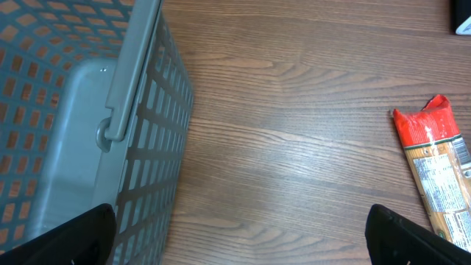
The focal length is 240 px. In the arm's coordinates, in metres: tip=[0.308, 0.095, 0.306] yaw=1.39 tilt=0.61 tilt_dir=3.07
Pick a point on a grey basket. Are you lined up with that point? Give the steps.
Grey basket: pixel (97, 94)
Where the gripper would land, going straight down: (249, 181)
Error right in the picture ≈ -0.284 m
Error up in the picture ≈ 0.153 m
Picture right, in the arm's axes = (cos(yaw), sin(yaw)) = (cos(1.39), sin(1.39)) = (0.180, 0.984)
Picture up, in the arm's axes = (-sin(yaw), cos(yaw)) = (-0.984, 0.180)
Move = error right * picture right + error up * picture up = -0.284 * (0.180, 0.984) + 0.153 * (-0.984, 0.180) = (-0.202, -0.252) m
Target = tip + move = (0.308, 0.095) + (-0.202, -0.252) = (0.106, -0.157) m
Length of the move = sqrt((-0.202)^2 + (-0.252)^2) = 0.323 m
Lined up (within 0.02 m)? 0.323 >= 0.02, so no
